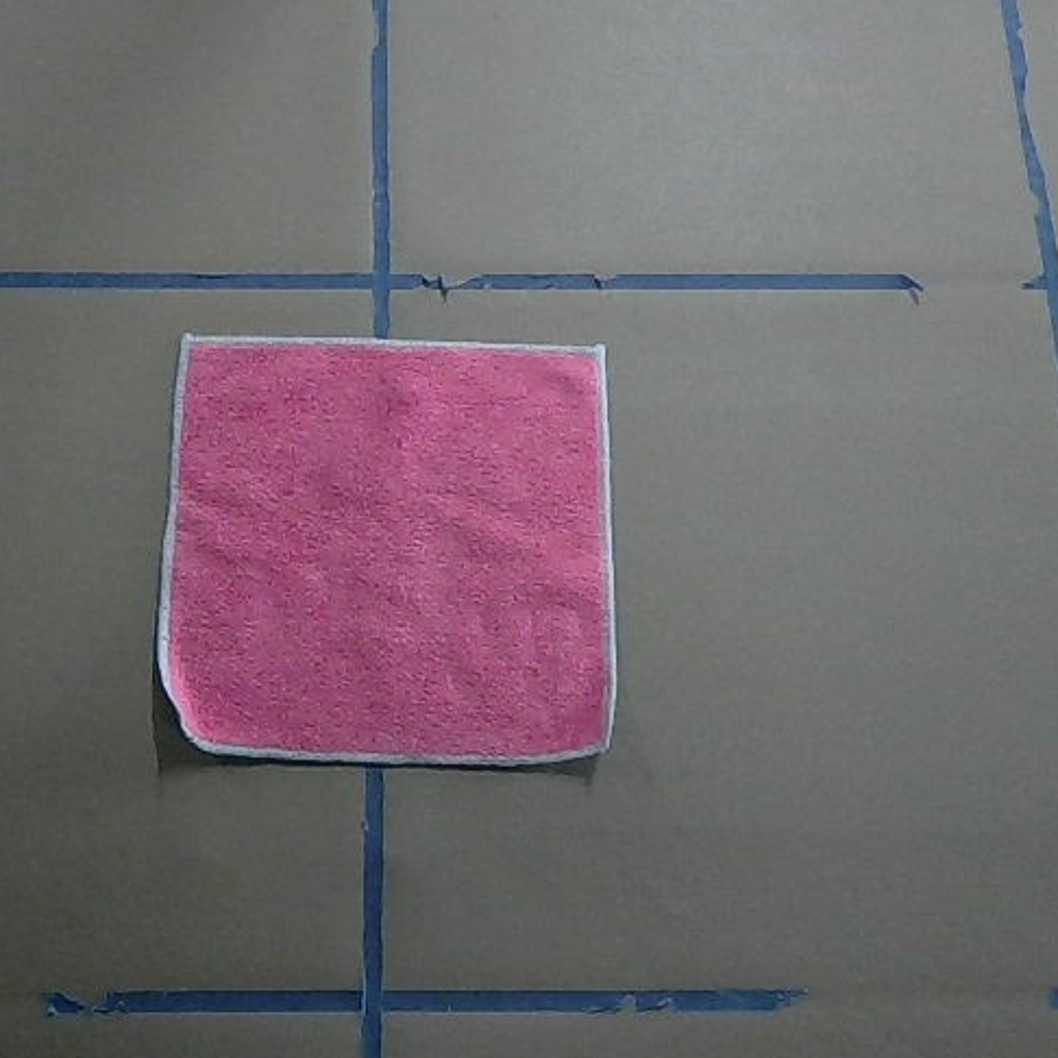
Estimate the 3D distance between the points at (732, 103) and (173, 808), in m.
0.537
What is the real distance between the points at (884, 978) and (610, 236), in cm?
43.5
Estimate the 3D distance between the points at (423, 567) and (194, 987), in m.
0.245
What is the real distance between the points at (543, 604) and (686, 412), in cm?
14.1
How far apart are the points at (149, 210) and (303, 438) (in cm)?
17.7
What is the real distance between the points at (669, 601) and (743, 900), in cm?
15.9
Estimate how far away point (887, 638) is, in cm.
82.3
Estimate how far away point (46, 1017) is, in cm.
75.6
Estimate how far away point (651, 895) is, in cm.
77.6
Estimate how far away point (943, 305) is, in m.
0.896
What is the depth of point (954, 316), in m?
0.893
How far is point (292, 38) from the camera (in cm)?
95.9
